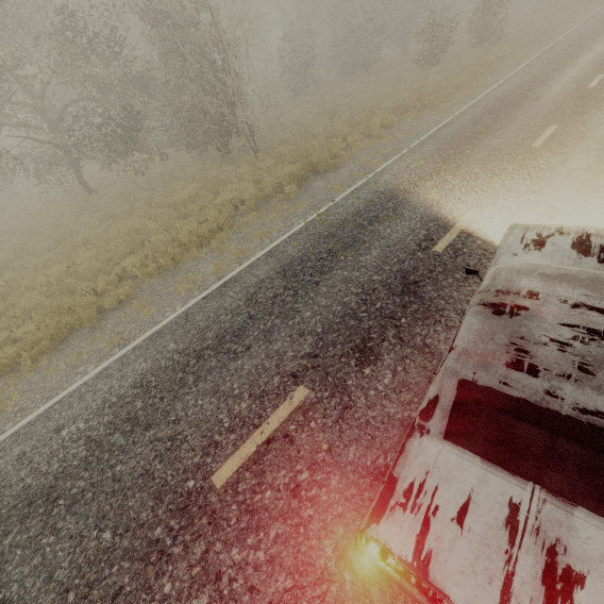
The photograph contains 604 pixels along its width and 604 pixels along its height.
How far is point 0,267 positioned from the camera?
452 inches

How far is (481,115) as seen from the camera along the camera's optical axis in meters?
10.5

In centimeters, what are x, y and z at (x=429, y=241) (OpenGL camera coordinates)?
(244, 116, -575)

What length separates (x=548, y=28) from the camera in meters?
19.8

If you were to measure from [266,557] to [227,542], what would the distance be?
428 millimetres

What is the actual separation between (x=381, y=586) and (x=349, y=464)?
96 cm

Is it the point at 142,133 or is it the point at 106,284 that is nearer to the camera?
the point at 106,284

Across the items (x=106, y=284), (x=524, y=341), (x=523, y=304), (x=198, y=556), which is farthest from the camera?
(x=106, y=284)

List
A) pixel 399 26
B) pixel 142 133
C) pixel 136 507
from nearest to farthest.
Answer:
pixel 136 507
pixel 142 133
pixel 399 26

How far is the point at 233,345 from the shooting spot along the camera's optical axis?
16.4 ft

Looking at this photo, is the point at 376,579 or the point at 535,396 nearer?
the point at 535,396

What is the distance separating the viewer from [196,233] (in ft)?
28.9

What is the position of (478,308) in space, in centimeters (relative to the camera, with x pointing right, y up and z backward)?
(149, -5, -254)

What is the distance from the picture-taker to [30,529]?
3553 millimetres

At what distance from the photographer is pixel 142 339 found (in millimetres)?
5953

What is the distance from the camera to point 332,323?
4.79 meters

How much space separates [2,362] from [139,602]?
642 centimetres

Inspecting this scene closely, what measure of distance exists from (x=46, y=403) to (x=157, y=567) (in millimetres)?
3958

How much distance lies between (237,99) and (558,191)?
1305cm

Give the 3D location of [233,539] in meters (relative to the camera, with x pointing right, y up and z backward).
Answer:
(-0.67, -2.32, -2.96)

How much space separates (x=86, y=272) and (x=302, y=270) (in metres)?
6.66

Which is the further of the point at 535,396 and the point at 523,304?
the point at 523,304

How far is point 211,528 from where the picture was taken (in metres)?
3.07
